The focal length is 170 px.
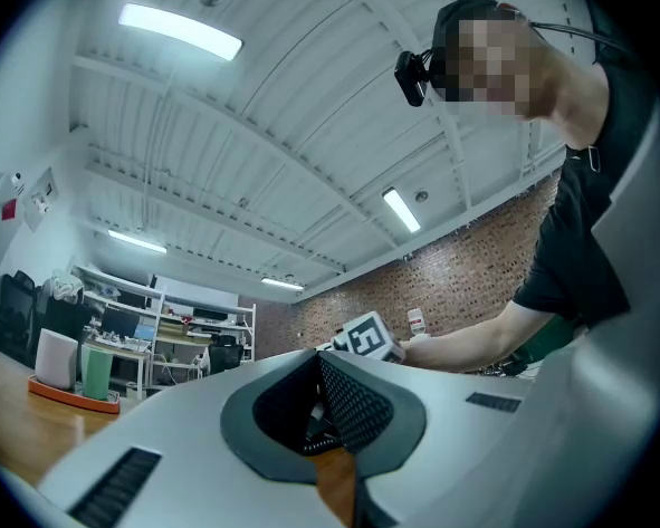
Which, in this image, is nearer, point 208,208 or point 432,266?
point 208,208

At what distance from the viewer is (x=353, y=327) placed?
24.9cm

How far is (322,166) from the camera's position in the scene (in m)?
2.098

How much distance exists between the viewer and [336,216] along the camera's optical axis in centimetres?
294.4

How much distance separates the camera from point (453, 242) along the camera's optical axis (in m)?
2.996

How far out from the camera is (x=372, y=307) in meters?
3.739

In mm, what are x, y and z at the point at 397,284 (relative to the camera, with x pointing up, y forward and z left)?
(-438, 3555, -1469)

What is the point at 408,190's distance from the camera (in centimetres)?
260.8

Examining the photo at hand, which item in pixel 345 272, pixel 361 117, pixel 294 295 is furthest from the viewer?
pixel 294 295

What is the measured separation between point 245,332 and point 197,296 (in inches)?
74.23

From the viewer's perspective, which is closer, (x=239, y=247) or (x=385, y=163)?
(x=385, y=163)

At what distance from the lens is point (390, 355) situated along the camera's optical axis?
20.1 cm

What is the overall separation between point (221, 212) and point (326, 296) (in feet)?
11.060

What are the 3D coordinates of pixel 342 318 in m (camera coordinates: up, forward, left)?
(-1.385, 4.135, -0.316)

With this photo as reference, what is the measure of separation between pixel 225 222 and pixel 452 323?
435.4cm

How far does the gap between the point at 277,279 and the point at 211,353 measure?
2.720 m

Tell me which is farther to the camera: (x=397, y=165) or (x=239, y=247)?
(x=239, y=247)

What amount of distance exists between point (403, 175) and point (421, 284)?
209.8cm

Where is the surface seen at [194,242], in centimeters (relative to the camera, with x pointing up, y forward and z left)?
(46.0, 295.6, 284.8)

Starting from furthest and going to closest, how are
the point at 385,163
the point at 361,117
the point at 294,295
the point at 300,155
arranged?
1. the point at 294,295
2. the point at 385,163
3. the point at 300,155
4. the point at 361,117

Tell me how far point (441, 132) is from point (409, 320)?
3.178 m

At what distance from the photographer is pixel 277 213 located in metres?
2.707

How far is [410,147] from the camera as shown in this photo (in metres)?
1.931
